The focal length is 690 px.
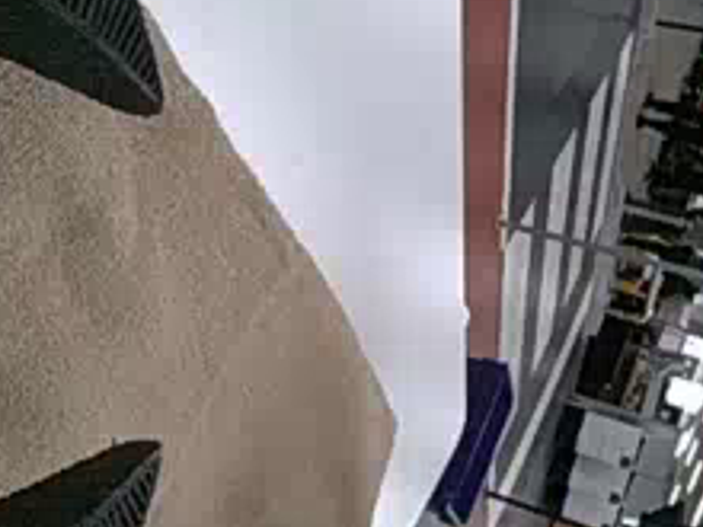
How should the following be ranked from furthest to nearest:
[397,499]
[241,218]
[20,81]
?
[397,499]
[241,218]
[20,81]

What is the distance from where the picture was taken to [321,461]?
0.433 metres

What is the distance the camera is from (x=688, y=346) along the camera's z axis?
831.5 centimetres

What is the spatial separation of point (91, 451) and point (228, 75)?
174 mm

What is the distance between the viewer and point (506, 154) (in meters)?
3.307

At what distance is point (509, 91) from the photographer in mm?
3075

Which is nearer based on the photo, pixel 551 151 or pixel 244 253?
pixel 244 253

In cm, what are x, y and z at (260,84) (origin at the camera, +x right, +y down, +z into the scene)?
(-4.3, -8.7, 34.6)

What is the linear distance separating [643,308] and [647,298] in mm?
125

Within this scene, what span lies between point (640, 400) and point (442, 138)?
8781mm

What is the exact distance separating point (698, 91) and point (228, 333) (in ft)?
30.484

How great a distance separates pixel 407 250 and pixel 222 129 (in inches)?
11.14

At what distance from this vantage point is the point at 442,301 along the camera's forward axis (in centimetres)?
68.3

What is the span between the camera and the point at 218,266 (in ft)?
1.072

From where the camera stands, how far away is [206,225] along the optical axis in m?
0.314

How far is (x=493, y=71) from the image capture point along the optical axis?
9.888ft

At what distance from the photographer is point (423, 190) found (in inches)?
22.10

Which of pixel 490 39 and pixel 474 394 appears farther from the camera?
pixel 490 39

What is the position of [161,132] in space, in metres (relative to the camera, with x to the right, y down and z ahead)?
(-0.073, -0.051, 0.281)

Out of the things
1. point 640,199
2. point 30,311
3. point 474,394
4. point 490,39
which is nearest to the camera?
point 30,311

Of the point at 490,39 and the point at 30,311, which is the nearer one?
the point at 30,311

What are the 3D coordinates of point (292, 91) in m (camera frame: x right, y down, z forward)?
(-0.030, -0.090, 0.370)

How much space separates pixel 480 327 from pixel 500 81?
4.956 ft
